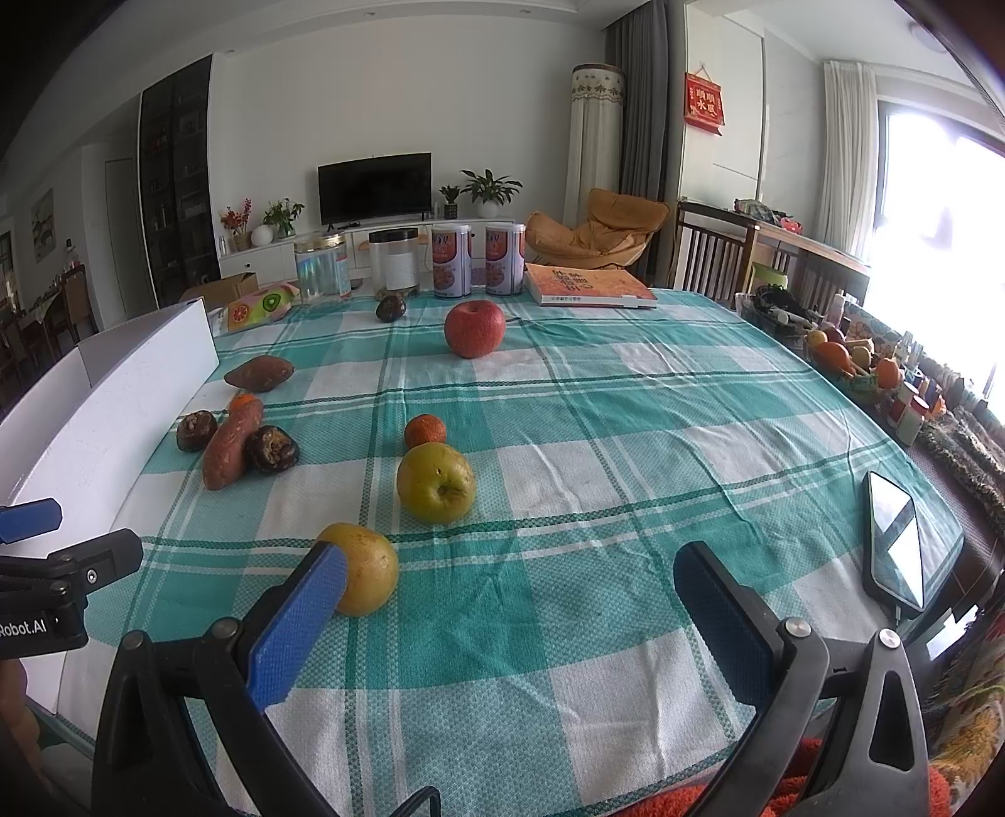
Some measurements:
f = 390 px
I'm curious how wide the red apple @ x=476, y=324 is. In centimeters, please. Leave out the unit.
6.6
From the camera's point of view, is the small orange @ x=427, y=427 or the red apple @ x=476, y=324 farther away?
red apple
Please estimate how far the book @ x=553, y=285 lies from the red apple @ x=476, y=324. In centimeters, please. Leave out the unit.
25.5
